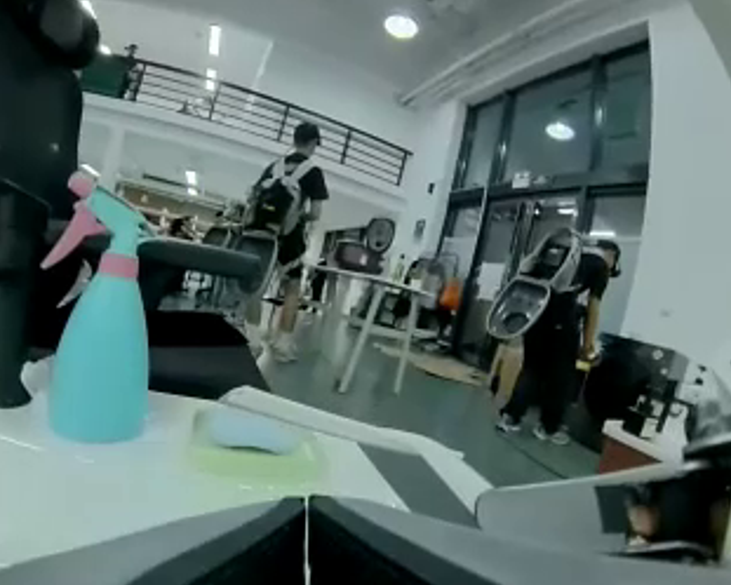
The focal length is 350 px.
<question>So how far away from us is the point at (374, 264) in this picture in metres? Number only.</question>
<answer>2.40</answer>
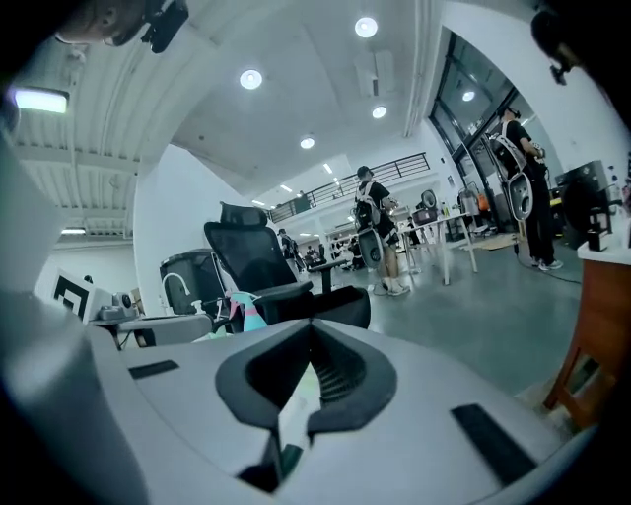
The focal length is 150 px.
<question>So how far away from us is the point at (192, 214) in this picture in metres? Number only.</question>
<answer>2.25</answer>
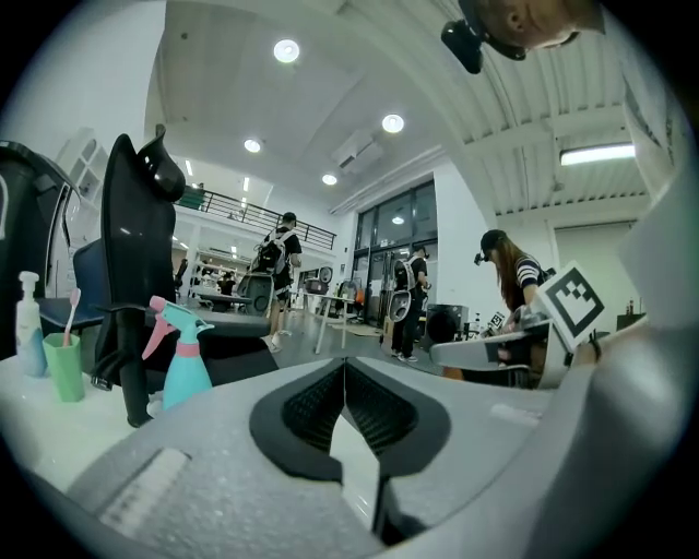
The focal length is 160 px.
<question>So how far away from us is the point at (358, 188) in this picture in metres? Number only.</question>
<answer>5.61</answer>
